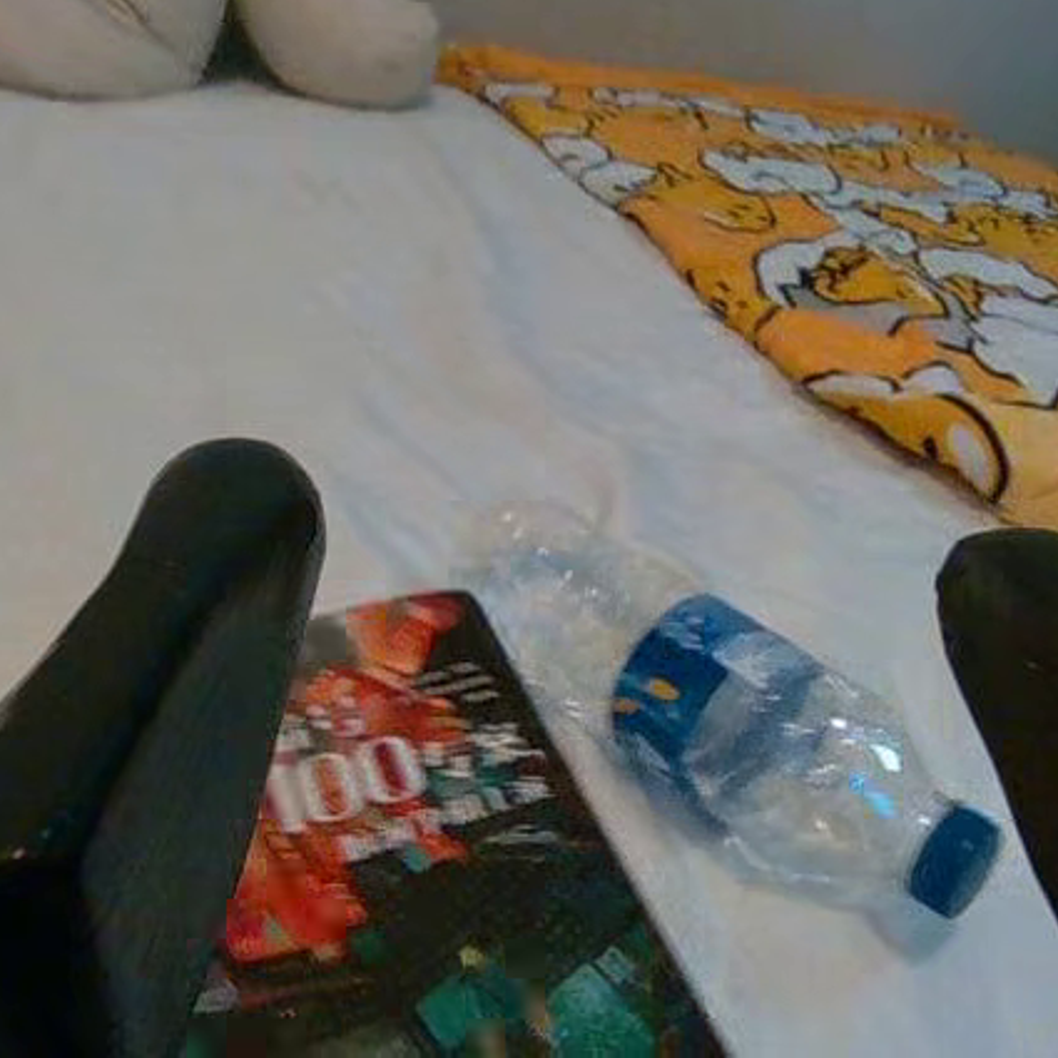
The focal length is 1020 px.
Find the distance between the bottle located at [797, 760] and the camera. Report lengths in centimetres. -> The camera is 32 cm from the bottle located at [797, 760].
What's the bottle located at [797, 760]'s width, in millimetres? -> My estimate is 58 mm.
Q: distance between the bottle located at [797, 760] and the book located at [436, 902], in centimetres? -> 12 cm or so.
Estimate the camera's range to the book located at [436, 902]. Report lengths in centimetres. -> The book located at [436, 902] sits about 28 cm away.
